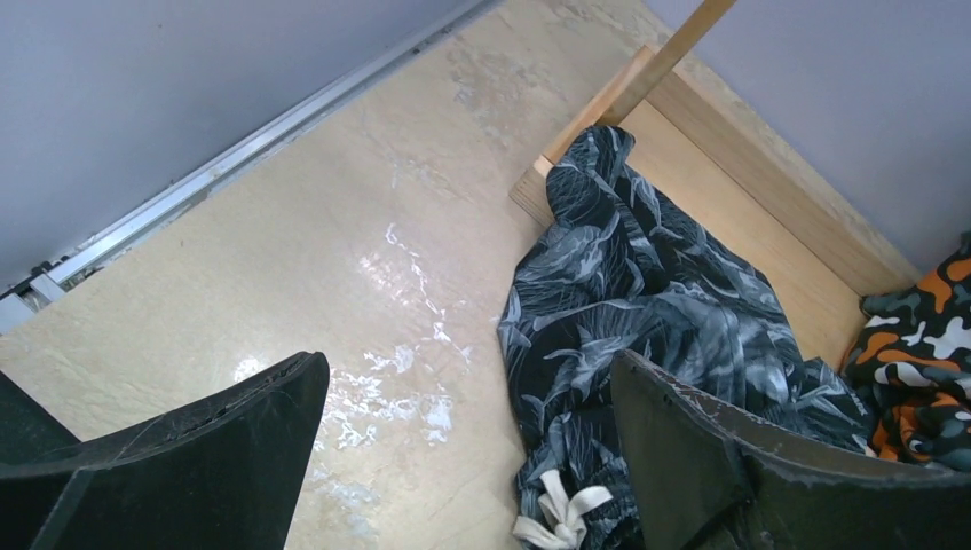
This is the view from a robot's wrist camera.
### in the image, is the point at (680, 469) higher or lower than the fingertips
lower

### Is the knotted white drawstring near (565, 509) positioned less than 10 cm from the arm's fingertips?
no

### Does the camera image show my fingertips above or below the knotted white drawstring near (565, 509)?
above

